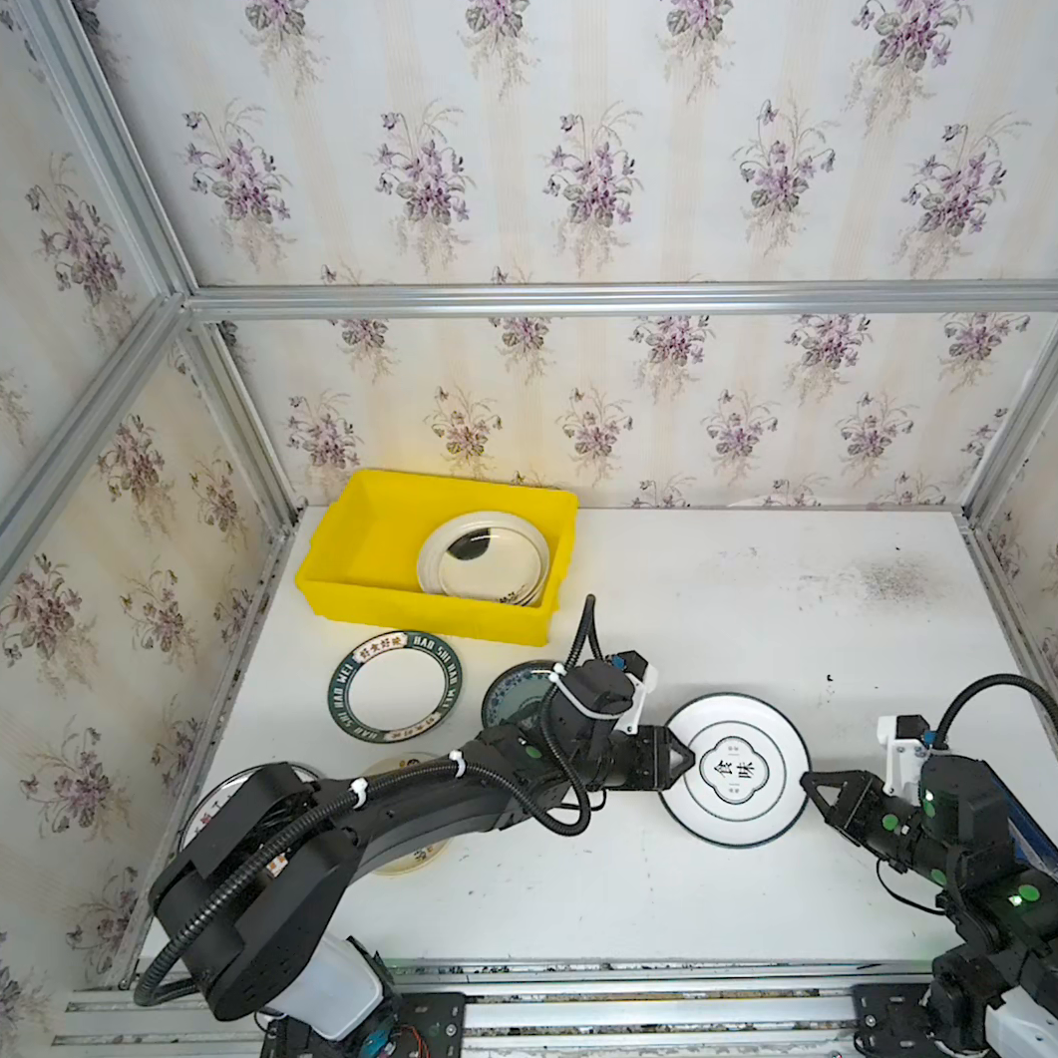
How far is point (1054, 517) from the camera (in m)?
1.101
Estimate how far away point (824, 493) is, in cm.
128.0
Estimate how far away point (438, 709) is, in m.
0.978
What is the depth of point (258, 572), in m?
1.199
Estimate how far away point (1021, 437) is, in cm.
115.7
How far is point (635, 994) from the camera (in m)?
0.774
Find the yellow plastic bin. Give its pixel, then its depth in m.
(461, 557), 1.114 m
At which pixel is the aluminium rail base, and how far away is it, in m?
(643, 1043), 0.741 m
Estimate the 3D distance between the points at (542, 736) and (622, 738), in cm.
11.6
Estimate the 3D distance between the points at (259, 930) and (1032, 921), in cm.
56.7
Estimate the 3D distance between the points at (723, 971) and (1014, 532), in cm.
85.4
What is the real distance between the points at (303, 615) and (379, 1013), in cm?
59.7
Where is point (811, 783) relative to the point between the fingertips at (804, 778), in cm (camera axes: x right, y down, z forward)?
0.4, 0.2, -1.3
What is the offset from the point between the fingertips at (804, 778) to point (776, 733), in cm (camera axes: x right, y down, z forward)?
-2.4, -4.3, 3.5
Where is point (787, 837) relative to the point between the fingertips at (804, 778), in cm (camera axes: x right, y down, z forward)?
-2.8, 5.3, -3.8
